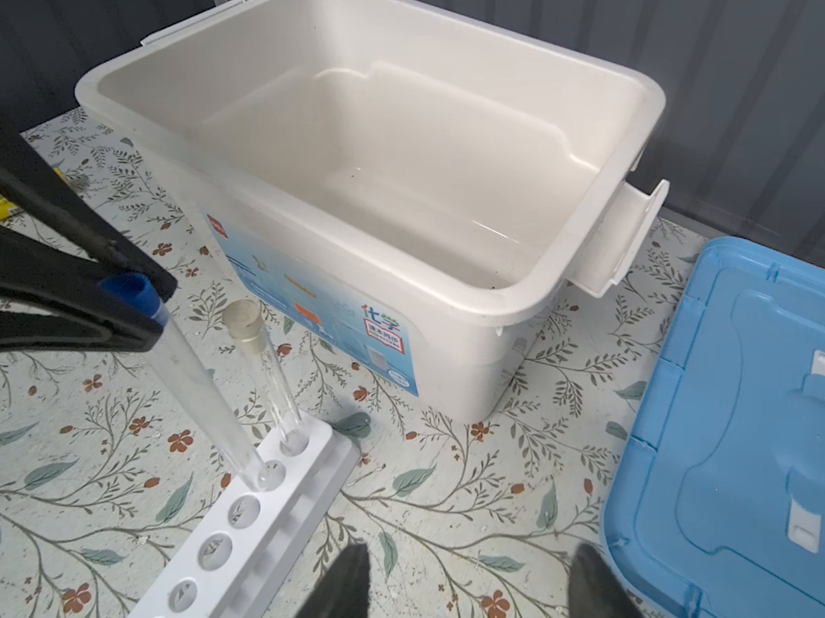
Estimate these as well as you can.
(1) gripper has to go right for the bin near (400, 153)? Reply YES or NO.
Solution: NO
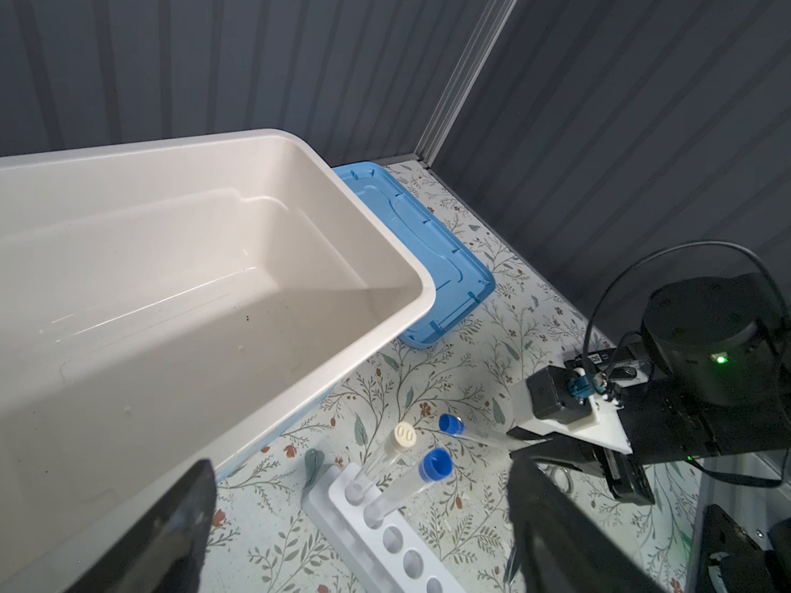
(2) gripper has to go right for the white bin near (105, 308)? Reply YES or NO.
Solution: NO
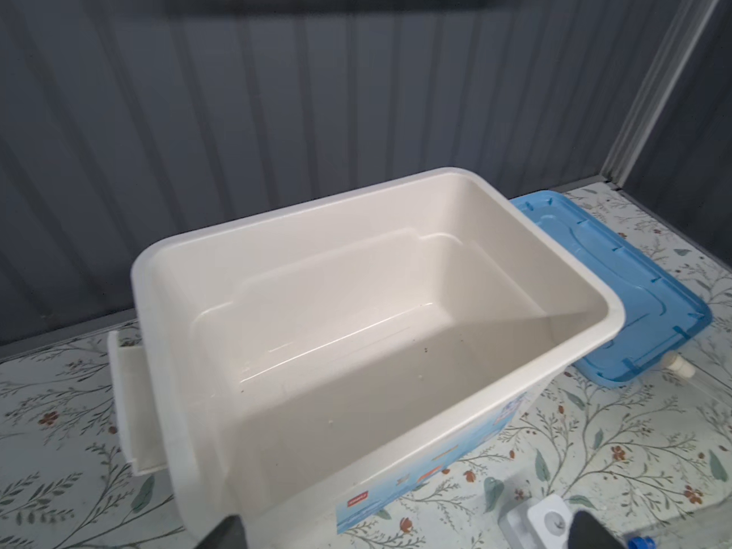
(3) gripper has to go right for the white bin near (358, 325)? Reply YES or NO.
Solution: NO
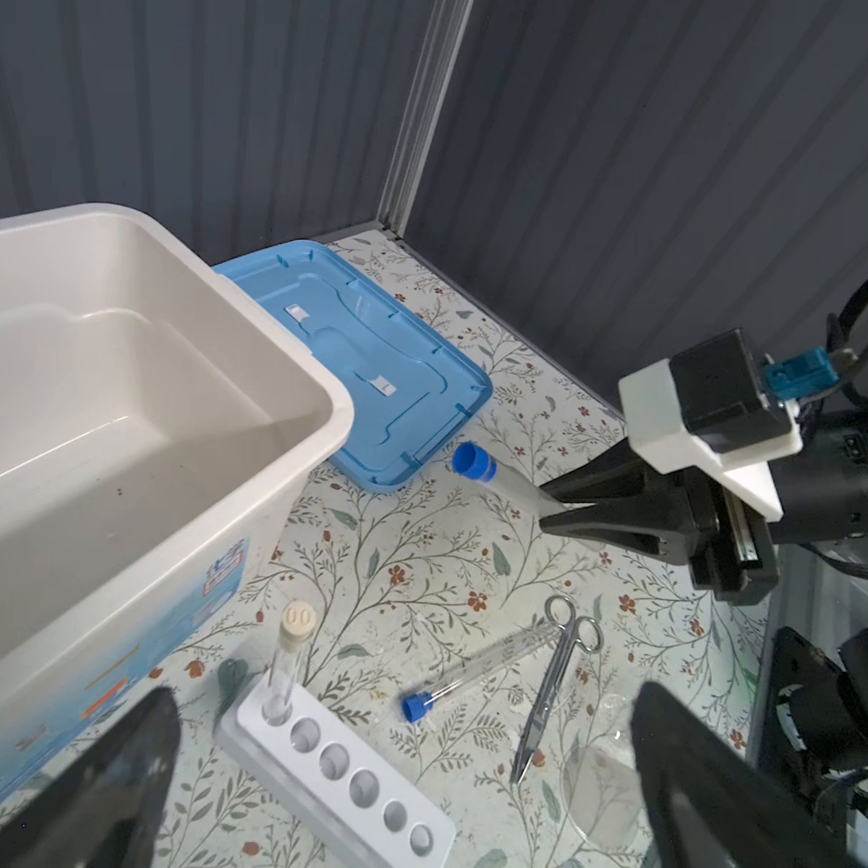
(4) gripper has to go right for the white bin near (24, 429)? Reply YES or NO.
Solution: NO
